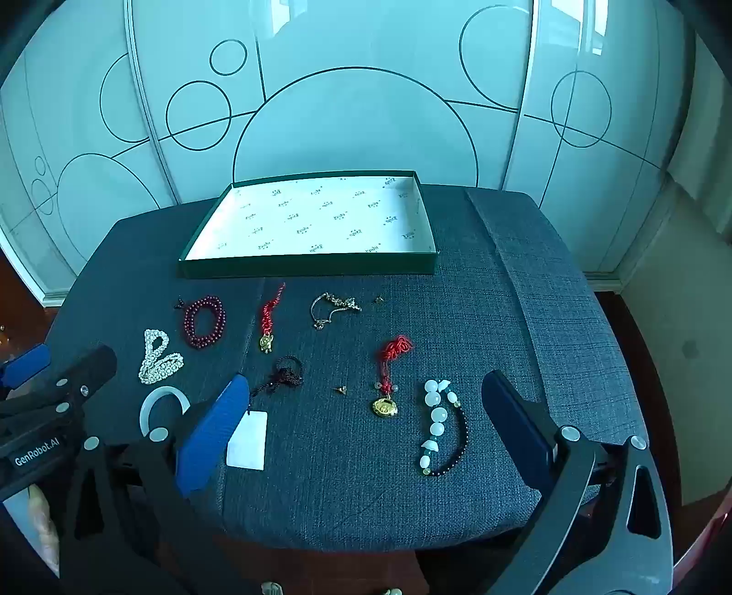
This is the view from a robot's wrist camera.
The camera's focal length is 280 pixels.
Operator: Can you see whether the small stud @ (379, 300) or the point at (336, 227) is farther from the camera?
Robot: point at (336, 227)
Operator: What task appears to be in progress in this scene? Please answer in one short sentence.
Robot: Jewellery appears to be in the process of being sorted or placed into a box.
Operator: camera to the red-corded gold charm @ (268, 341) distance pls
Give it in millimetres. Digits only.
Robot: 269
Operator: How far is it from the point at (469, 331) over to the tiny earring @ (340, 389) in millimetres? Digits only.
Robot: 145
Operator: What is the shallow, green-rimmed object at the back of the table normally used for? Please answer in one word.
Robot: Storage
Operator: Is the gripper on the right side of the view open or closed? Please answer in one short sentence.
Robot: The gripper appears to be open.
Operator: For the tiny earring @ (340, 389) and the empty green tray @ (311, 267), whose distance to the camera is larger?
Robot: empty green tray
